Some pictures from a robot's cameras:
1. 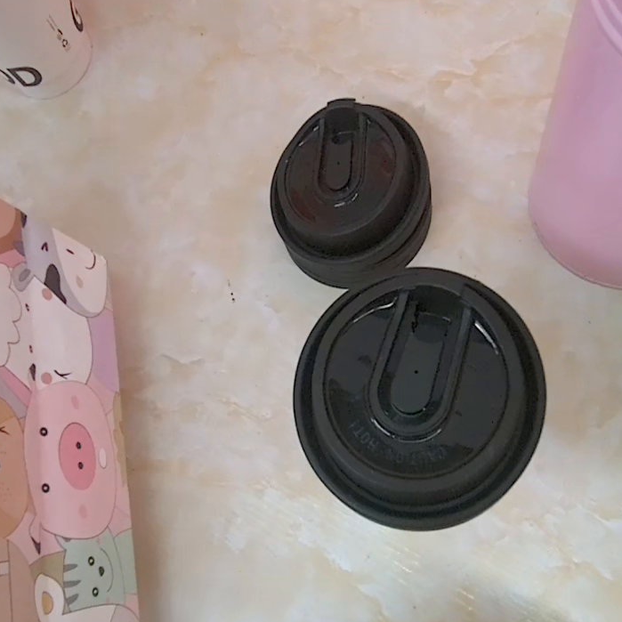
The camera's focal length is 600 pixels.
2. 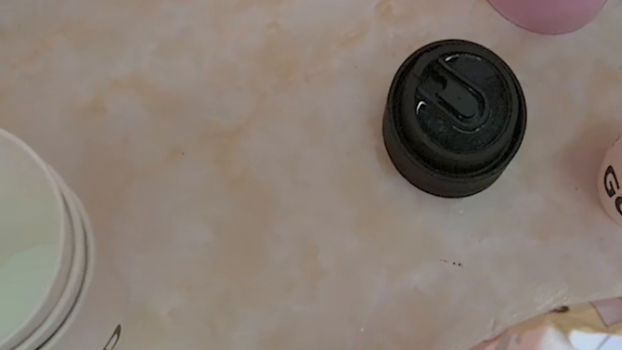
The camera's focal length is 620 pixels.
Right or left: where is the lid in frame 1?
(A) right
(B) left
(A)

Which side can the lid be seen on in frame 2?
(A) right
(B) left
(A)

